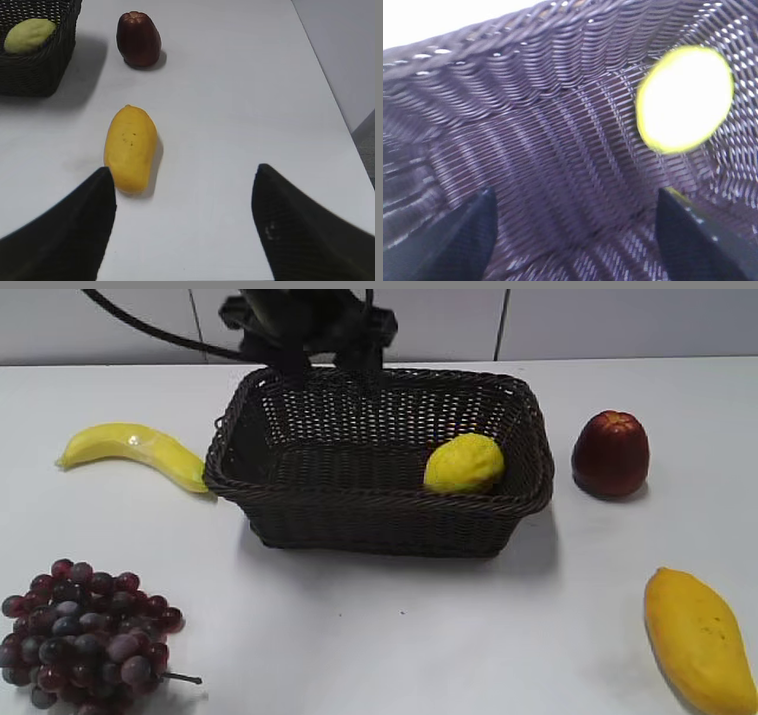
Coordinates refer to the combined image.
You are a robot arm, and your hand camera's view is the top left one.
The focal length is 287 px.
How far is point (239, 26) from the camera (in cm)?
59.0
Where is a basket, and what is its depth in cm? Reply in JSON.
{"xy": [41, 76], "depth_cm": 40.9}
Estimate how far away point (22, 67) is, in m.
0.379
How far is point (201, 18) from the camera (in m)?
0.611
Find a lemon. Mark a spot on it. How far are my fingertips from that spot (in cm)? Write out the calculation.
Where the fingertips would meet: pixel (185, 190), depth ≈ 12.1 cm
Lemon: pixel (28, 35), depth ≈ 45.0 cm
Forward = object depth - fingertip depth = 45.0 - 12.1 = 32.9 cm
Right of the fingertips ≈ -24.7 cm
Down from the fingertips ≈ -17.2 cm
Total distance = √(forward² + right² + down²) = √(32.9² + (-24.7)² + (-17.2)²) = 44.6 cm
